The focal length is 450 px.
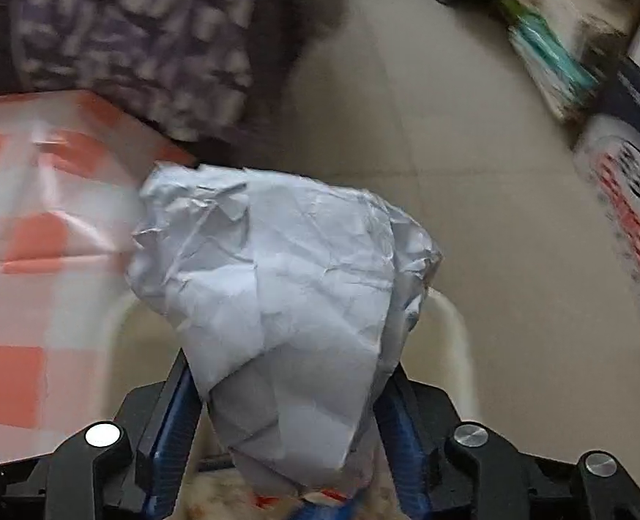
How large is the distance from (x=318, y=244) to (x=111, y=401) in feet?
0.67

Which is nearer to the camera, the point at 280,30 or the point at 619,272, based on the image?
the point at 280,30

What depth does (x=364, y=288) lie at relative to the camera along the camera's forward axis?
0.324 ft

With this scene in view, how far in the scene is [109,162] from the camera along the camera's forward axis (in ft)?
1.21

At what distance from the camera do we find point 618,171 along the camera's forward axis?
0.58 metres

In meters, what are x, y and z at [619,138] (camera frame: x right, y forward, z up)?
(0.466, 0.566, 0.178)

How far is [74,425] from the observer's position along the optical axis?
0.23 m

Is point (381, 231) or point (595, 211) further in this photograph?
point (595, 211)

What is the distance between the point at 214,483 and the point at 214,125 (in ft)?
1.16

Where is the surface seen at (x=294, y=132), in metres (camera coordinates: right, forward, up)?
(-0.040, 0.714, 0.206)

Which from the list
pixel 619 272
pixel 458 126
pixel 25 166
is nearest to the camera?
pixel 25 166

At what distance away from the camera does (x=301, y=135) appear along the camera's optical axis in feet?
2.34

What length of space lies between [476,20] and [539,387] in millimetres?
873

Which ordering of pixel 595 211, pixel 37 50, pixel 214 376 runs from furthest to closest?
pixel 595 211
pixel 37 50
pixel 214 376

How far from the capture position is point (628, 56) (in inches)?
20.24

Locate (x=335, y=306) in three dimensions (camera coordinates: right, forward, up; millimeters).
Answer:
(3, 95, -10)

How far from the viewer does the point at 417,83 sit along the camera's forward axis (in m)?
0.80

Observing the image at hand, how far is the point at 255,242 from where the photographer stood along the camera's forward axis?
10.4cm

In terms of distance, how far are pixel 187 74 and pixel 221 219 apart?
0.35 meters

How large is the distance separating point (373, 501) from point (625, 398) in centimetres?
38.6

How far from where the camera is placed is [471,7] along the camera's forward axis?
0.99 m

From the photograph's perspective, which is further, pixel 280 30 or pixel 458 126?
pixel 458 126

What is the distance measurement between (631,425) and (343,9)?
2.230 ft
